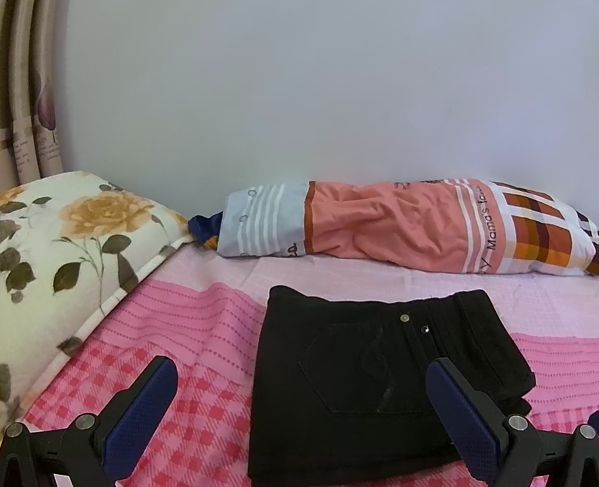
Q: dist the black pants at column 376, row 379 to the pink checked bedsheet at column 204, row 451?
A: 168 mm
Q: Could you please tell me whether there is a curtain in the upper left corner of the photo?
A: Yes, there is.
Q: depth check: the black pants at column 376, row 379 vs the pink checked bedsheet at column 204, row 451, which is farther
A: the black pants
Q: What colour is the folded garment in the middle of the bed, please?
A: The folded garment is black.
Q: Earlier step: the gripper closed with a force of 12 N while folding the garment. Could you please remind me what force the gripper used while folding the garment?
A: It used 12 N.
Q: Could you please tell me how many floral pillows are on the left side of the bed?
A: There is one floral pillow on the left side.
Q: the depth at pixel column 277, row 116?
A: 564 mm
